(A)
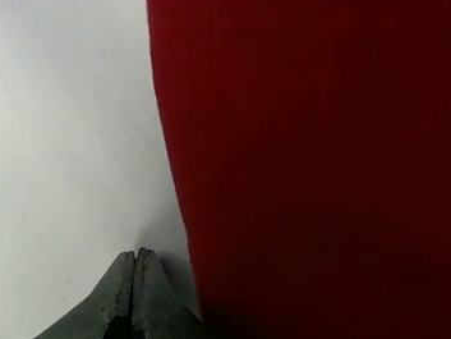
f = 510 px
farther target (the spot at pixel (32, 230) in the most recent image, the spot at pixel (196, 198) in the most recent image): The spot at pixel (32, 230) in the most recent image
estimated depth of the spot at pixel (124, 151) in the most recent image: 13.3 centimeters
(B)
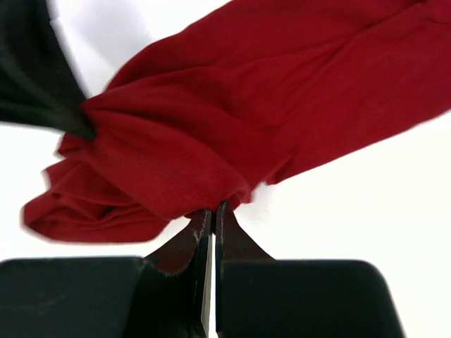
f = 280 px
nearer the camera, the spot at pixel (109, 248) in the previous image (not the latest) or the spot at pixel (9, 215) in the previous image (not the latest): The spot at pixel (109, 248) in the previous image (not the latest)
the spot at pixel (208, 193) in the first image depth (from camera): 12.3 centimeters
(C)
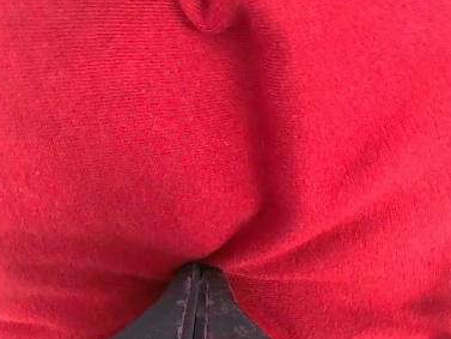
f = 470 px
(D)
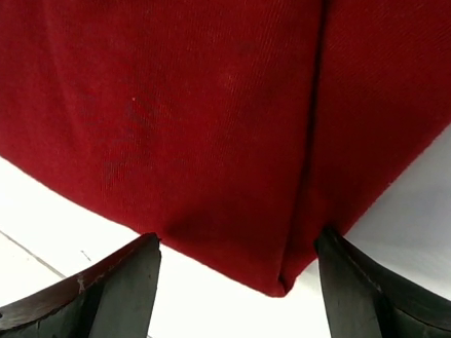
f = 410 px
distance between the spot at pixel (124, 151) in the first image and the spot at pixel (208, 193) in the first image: 2.7 centimeters
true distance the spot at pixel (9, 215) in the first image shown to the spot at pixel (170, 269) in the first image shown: 7.0 centimeters
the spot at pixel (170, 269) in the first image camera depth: 13.2 centimeters
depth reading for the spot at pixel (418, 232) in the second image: 28.0 centimeters
